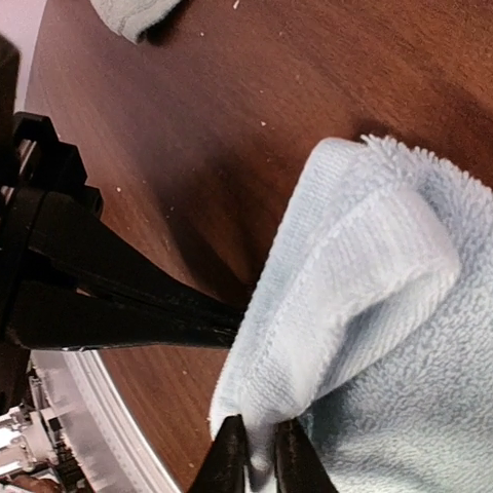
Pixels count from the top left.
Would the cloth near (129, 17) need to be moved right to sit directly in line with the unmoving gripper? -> yes
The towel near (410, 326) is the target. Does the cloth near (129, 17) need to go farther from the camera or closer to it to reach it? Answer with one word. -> closer
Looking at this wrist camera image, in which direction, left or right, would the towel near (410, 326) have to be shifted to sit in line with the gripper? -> left
